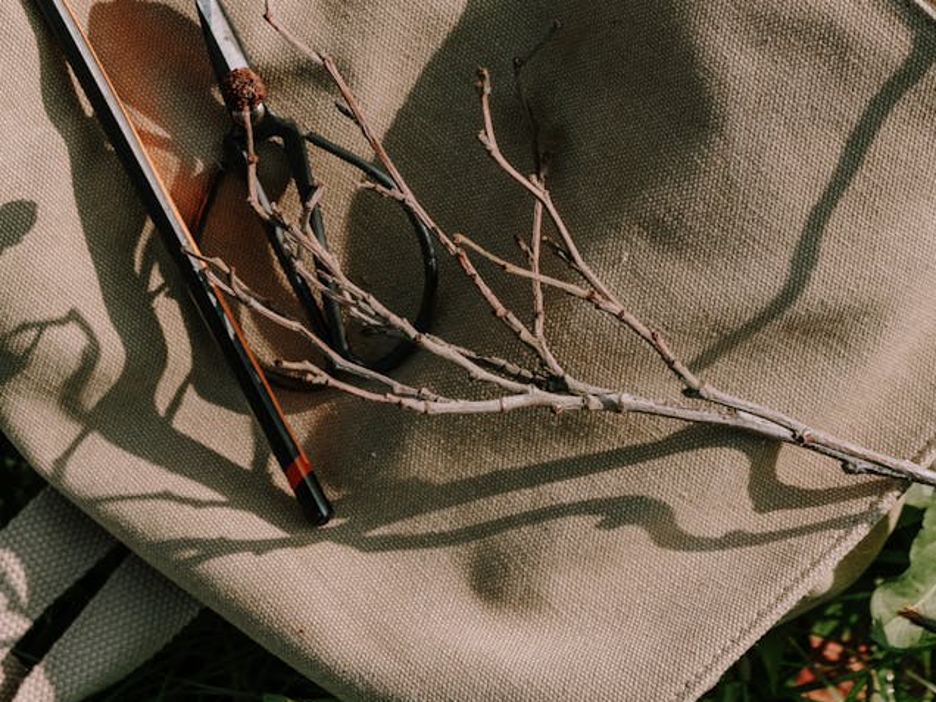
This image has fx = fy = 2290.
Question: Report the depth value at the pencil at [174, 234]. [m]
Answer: Its depth is about 0.603 m.

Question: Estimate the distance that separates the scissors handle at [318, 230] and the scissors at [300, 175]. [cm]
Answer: Looks like 1.7 cm.

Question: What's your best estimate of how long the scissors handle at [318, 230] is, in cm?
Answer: 7.6 cm or so.

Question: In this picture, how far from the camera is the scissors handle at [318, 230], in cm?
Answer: It's 62.0 cm away.

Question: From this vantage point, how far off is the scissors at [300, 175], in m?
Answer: That's 0.613 m.

